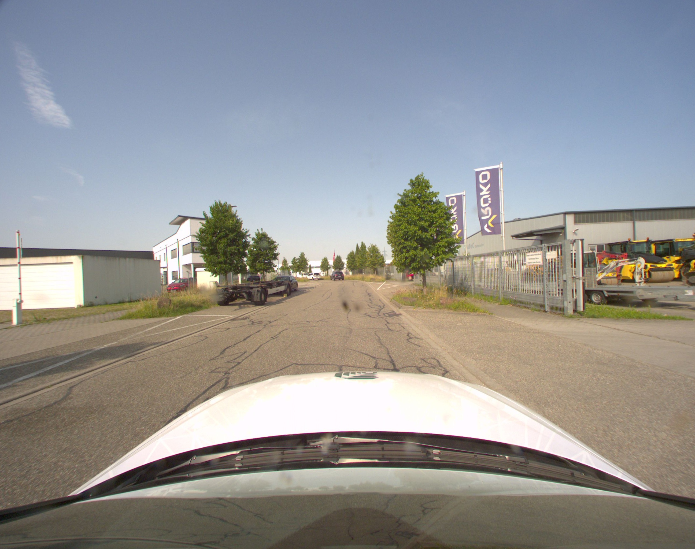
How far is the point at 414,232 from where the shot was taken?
1074 cm

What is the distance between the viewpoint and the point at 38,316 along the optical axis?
12.1m

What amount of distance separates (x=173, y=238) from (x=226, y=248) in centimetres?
3785

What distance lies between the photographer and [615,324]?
6052 mm

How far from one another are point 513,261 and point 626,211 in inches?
1451

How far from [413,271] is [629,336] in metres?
6.91

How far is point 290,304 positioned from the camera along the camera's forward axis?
46.3 feet

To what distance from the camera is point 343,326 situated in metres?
7.64

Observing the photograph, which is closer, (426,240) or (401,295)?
(426,240)

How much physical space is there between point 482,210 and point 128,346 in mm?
13512

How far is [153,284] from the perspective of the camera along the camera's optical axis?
2043 centimetres

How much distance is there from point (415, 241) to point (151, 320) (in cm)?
1115

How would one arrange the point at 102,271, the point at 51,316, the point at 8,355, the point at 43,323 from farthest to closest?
the point at 102,271
the point at 51,316
the point at 43,323
the point at 8,355

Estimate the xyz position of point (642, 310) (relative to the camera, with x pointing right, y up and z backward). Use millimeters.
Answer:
(8179, -1029, -7324)

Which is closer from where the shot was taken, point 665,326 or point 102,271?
point 665,326

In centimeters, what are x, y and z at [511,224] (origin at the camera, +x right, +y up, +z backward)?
(2693, 816, -4398)

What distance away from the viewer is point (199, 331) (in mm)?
7925

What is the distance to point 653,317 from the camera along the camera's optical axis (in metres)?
6.47

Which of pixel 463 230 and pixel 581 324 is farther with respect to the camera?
pixel 463 230

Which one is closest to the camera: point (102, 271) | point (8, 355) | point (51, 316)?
point (8, 355)

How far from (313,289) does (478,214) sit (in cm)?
1860

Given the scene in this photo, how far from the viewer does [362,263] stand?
4453cm

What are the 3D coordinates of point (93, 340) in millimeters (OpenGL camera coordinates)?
(-6942, -1781, -6975)
